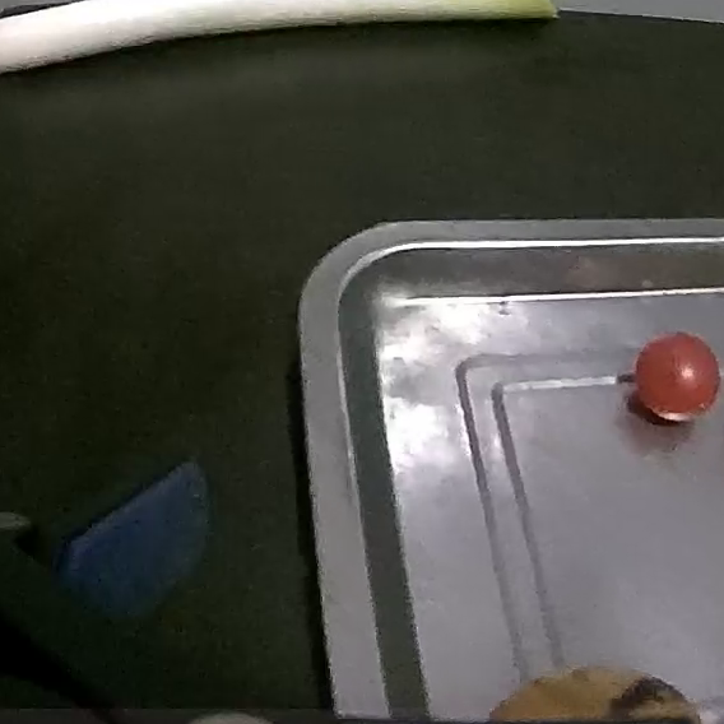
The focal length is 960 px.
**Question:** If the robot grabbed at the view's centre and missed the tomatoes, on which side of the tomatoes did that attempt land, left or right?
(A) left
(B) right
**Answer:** A

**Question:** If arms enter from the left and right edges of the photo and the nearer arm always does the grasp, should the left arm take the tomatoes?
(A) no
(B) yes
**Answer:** A

